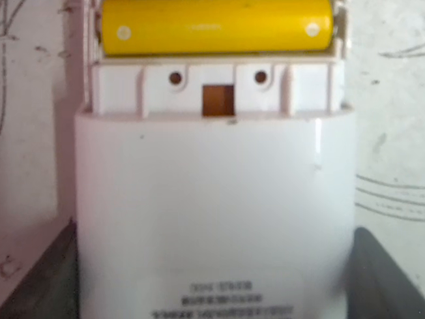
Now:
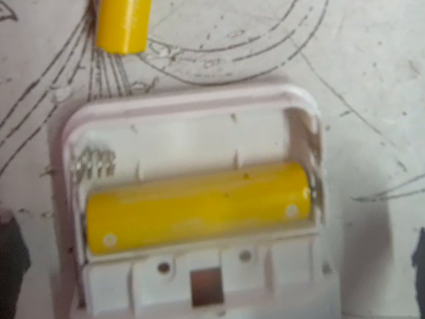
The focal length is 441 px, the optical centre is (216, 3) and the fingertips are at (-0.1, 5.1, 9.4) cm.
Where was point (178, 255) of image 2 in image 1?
[191, 66]
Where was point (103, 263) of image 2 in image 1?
[113, 64]
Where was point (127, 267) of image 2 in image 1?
[138, 69]
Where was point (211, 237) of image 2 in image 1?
[226, 53]
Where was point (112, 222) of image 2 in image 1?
[127, 16]
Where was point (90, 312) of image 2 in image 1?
[96, 112]
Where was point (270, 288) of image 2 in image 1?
[285, 111]
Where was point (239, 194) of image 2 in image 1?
[259, 6]
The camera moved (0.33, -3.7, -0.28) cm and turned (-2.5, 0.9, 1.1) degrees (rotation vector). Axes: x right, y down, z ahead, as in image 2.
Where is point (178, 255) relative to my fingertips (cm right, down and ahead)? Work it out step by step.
Match in image 1: (191, 66)
Lens distortion: small
With the camera's turn undone = (191, 66) rotated by (2.5, -0.9, -1.1) degrees = (185, 47)
Shift in y = 47 - 255 = -208 px
Pixels from centre = 47 - 3 = 44 px
Depth = (focal length * move down - pixels from centre * move ahead) / shift = (441 * (-3.7) - 44 * (-0.28)) / (-208) = (-1631.7 - (-12.32)) / (-208) = -1619.38 / (-208) = 7.8 cm
Right of the camera ~ -0.7 cm
Down from the camera ~ 4.2 cm
From the fingertips = (right, down, depth) - fingertips = (-0.7, 4.2, 7.8) - (-0.1, 5.1, 9.4) = (-0.6, -0.9, -1.6) cm
Would closing now pinch that exact spot? maybe
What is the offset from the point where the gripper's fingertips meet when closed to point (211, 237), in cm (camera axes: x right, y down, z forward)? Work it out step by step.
Match in image 1: (226, 53)
Lens distortion: small
With the camera's turn undone = (226, 53) rotated by (2.5, -0.9, -1.1) degrees = (220, 33)
Shift in y = 33 - 237 = -204 px
Pixels from centre = 33 - 3 = 30 px
Depth = (focal length * move down - pixels from centre * move ahead) / shift = (441 * (-3.7) - 30 * (-0.28)) / (-204) = (-1631.7 - (-8.4)) / (-204) = -1623.3 / (-204) = 8.0 cm
Right of the camera ~ -0.1 cm
Down from the camera ~ 4.0 cm
From the fingertips = (right, down, depth) - fingertips = (-0.1, 4.0, 8.0) - (-0.1, 5.1, 9.4) = (0.0, -1.1, -1.4) cm
Would closing now pinch that exact spot? maybe
